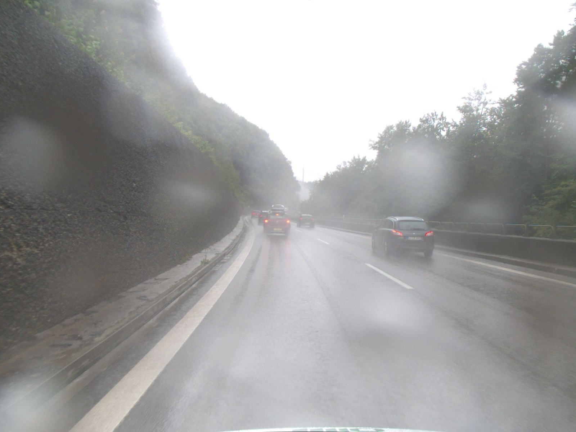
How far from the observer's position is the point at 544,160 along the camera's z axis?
4687 cm

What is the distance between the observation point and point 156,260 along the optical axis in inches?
508

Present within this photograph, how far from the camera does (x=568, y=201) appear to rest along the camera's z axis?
91.7 feet

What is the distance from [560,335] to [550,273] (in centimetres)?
869

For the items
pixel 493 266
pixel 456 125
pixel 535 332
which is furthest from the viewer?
pixel 456 125

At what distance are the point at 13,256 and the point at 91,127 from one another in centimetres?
471

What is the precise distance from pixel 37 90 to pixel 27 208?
2.05 meters

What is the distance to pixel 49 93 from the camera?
8.70m

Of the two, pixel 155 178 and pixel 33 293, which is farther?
pixel 155 178

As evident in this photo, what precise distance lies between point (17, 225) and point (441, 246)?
15.8 meters

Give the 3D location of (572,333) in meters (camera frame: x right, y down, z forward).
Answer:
(3.86, 1.53, 7.77)

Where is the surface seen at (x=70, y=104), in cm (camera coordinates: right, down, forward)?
(-353, -173, 957)

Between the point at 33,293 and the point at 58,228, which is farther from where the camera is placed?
the point at 58,228

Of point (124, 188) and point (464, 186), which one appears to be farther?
point (464, 186)

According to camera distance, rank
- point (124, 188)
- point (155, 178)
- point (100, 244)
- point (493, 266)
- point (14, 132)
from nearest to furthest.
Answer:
point (14, 132), point (100, 244), point (124, 188), point (155, 178), point (493, 266)

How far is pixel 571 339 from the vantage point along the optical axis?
24.7ft

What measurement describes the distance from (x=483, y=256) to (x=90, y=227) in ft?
52.7

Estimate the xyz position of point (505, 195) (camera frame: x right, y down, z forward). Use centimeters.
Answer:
(1948, -174, 5131)

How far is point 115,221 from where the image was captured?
10.5 meters

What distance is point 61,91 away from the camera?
9.20 meters

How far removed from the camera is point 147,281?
11.6 metres

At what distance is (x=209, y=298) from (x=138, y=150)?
16.3ft

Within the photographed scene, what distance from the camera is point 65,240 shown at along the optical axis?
7.93 meters
